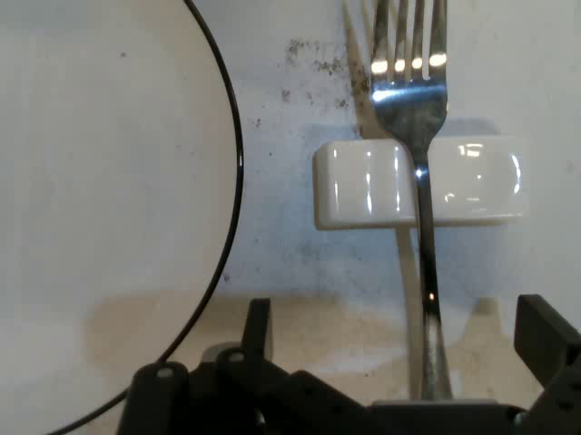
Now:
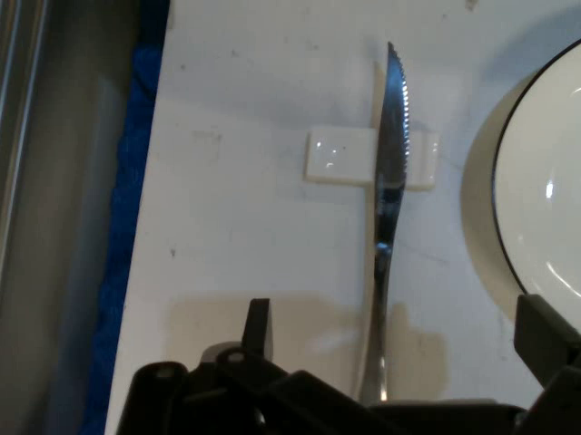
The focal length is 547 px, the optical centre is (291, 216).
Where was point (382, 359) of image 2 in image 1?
out of view
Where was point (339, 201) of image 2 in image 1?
out of view
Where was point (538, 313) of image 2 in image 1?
on the gripper
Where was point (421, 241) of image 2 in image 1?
out of view
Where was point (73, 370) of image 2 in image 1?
out of view
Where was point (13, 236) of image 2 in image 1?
out of view
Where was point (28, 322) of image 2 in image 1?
out of view
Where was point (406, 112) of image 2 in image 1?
out of view
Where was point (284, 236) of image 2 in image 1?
out of view
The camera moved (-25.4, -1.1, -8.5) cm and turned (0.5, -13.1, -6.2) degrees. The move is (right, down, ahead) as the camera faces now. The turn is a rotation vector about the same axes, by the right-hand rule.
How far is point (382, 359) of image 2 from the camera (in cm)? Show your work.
Match in image 1: out of view, so can't triangulate
Estimated depth ≈ 31.7 cm
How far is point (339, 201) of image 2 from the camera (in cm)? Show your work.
Match in image 1: out of view, so can't triangulate
Estimated depth ≈ 32.7 cm
